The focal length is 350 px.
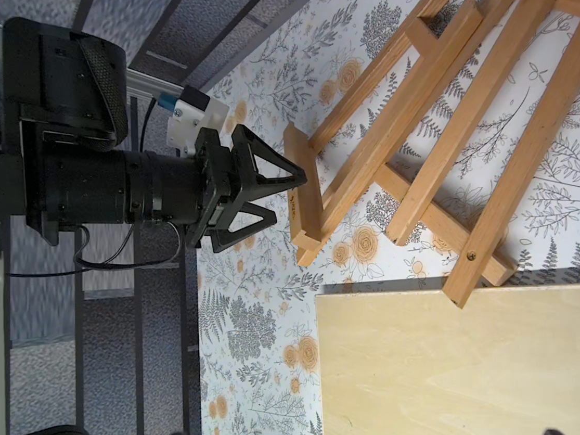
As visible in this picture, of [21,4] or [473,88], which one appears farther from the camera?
[21,4]

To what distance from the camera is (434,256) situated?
0.327 m

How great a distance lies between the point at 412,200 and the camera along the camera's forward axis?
302 mm

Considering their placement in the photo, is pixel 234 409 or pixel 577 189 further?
pixel 234 409

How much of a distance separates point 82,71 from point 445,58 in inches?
10.86

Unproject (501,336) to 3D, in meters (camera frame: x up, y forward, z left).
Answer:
(-0.094, 0.260, -0.179)

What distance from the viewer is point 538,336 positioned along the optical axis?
0.237m

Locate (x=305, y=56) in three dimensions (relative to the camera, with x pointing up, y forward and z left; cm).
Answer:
(20.8, 51.8, -2.8)

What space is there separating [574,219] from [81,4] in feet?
2.368

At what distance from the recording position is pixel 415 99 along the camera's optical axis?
12.11 inches

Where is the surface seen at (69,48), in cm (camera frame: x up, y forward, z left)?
(10.5, 28.5, 14.4)

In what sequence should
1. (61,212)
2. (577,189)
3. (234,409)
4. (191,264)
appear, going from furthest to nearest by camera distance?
(191,264)
(234,409)
(61,212)
(577,189)

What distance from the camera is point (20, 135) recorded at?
0.887ft

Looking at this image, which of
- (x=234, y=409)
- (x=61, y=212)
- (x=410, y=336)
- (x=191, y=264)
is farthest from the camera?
(x=191, y=264)

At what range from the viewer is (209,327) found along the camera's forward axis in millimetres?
705

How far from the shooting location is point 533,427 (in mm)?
231

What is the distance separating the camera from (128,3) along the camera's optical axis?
0.624 meters

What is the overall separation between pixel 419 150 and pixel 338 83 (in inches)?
6.20

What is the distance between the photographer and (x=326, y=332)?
43.2cm

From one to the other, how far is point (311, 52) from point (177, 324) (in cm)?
58.2

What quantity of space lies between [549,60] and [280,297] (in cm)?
42.0

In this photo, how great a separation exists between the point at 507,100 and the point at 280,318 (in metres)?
0.395

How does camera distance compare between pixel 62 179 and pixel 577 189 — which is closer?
pixel 577 189
